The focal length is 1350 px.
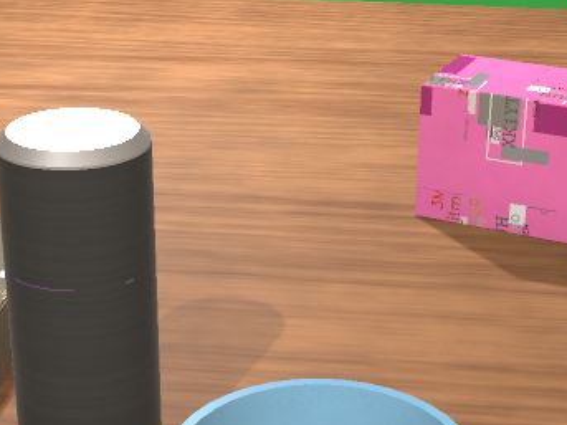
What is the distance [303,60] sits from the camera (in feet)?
3.327

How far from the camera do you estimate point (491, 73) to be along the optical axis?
72.7 centimetres

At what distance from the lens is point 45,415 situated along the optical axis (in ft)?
1.565

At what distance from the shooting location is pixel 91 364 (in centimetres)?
46.7

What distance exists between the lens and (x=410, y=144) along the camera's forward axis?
845 mm

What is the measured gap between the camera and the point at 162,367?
580mm

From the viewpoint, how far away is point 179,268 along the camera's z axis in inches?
26.51

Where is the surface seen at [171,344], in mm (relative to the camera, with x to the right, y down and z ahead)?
(-50, 59, 600)

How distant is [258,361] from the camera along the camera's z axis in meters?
0.586

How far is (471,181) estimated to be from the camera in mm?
716
